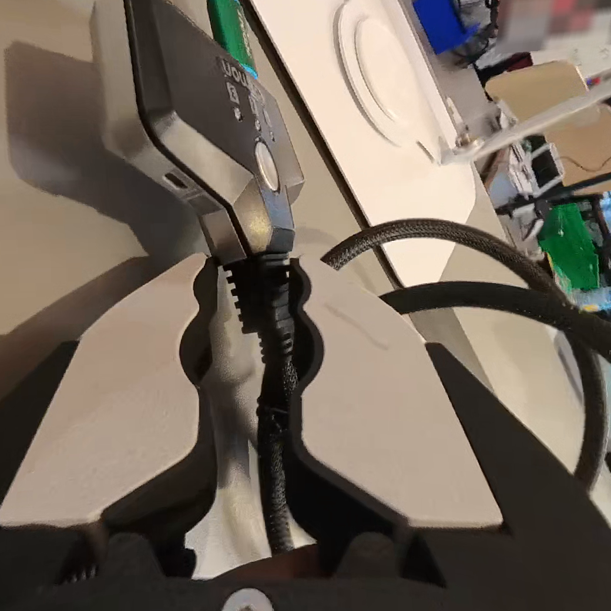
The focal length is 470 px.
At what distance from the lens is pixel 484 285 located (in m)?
0.137

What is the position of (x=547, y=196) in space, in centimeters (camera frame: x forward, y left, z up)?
(141.0, -67.4, 31.5)

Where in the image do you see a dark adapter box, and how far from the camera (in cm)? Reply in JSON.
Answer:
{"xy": [194, 106], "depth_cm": 10.4}

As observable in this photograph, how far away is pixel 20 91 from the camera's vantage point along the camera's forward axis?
0.386 ft

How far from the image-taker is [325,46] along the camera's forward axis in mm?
237

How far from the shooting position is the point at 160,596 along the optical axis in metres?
0.051

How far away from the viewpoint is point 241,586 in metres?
0.054

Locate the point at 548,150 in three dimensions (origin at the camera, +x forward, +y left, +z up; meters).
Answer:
(1.895, -0.913, 0.602)

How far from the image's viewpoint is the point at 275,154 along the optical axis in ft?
0.448

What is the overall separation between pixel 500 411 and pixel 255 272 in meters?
0.070

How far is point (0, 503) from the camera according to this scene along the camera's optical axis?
62mm

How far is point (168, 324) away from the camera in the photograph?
9.7 cm
